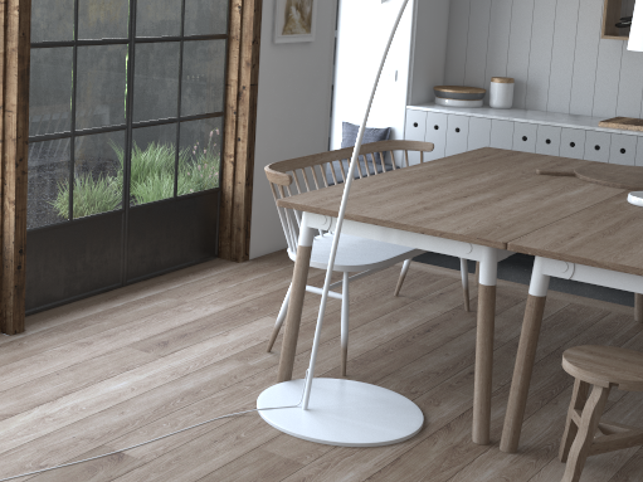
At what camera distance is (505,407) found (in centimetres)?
455

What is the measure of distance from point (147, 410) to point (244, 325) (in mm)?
1138

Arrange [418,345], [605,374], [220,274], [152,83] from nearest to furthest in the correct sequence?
[605,374] < [418,345] < [152,83] < [220,274]

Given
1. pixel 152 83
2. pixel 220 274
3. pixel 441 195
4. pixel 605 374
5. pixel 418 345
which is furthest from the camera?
pixel 220 274

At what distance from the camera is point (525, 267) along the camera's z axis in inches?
286

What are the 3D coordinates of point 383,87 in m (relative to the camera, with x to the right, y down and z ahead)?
(0.43, -1.08, 7.88)

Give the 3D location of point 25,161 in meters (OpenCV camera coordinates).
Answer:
(-1.28, -0.34, 4.72)

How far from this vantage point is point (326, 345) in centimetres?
508

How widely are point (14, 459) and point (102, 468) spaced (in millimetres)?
299

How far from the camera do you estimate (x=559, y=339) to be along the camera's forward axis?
5441mm

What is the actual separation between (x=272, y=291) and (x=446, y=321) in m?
0.89

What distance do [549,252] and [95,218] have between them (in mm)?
2402

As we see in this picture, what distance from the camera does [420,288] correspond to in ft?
20.0

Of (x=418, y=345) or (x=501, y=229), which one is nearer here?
(x=501, y=229)

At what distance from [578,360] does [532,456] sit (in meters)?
0.53

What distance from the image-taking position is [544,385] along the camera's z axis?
4.82m

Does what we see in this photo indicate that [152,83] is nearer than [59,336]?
No

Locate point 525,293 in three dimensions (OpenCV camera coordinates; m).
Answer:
(1.06, 0.27, 6.15)

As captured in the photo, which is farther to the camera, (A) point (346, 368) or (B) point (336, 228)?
(A) point (346, 368)

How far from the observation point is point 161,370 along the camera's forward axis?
15.1ft

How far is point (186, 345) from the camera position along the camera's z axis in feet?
16.1

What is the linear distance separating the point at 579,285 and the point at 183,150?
2.58 meters

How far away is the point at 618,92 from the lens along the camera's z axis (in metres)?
7.64
